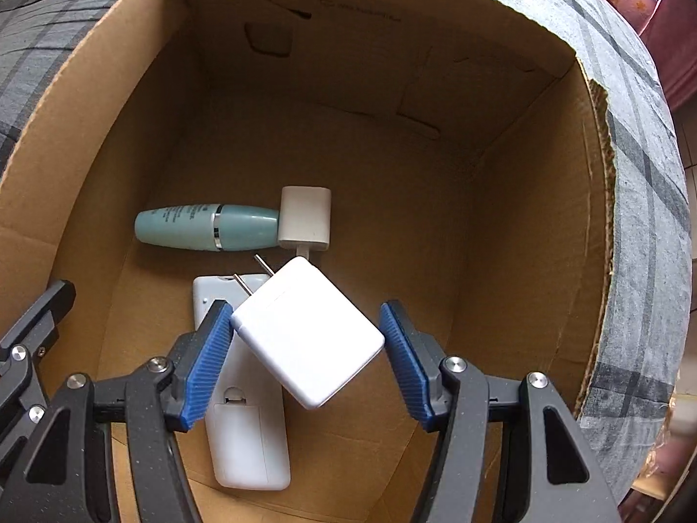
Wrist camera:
Q1. With x increasing rightward, is the step dx from the teal bottle seen at (206, 226) to the image centre positive?
A1. Yes.

Q2. Which vertical edge of the frame is the closest one to the open cardboard box seen at (70, 119), left or right?
A2. Left.

Q3. From which side should air be blown at the open cardboard box seen at (70, 119) to move it toward the photo's middle, right or left?
A3. Left.

Q4. If the image centre were the origin and the x-axis pointed left, would the teal bottle seen at (206, 226)'s x value be positive or negative?
A4. Positive.

